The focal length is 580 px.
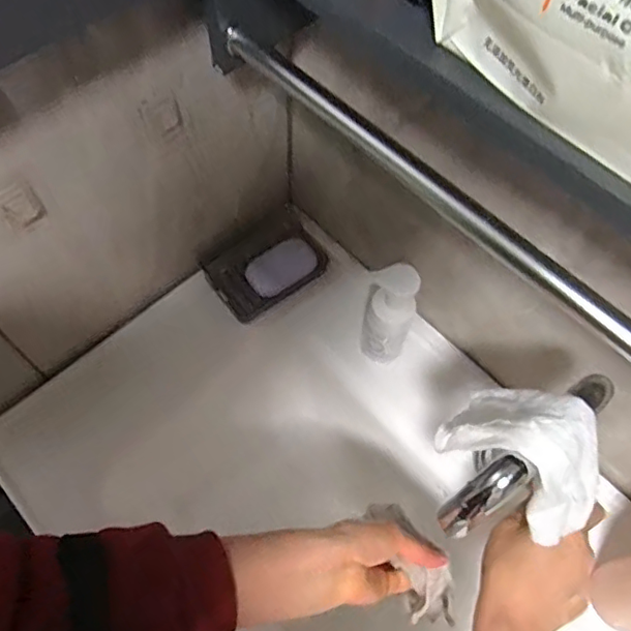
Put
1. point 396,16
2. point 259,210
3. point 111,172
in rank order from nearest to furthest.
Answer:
point 396,16
point 111,172
point 259,210

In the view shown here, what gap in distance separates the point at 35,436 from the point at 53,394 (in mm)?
49

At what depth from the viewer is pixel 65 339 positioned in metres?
0.613

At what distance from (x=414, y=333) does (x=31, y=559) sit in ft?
1.493

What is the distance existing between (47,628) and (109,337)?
401 mm

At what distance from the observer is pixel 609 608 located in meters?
0.532

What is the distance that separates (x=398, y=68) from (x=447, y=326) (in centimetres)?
28.6

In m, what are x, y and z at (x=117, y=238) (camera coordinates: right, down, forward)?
(-0.195, -0.075, 0.568)

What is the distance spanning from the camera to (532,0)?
242mm

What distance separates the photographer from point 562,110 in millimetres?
272

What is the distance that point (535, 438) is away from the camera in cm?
36.3

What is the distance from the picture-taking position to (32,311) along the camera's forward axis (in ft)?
1.805

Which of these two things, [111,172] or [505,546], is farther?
[111,172]

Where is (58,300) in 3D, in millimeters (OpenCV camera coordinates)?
(-254, -15, 566)

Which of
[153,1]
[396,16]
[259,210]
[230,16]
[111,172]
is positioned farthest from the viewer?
[259,210]

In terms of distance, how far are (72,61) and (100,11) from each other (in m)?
0.041

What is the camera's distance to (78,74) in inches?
15.65

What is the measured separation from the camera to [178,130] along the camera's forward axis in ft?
1.748

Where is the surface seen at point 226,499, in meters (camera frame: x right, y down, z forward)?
(-0.103, 0.210, 0.652)

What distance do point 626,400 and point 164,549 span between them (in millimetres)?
410

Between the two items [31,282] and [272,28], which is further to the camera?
[31,282]

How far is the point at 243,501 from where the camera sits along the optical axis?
0.673 meters

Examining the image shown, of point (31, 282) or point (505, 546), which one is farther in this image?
point (31, 282)
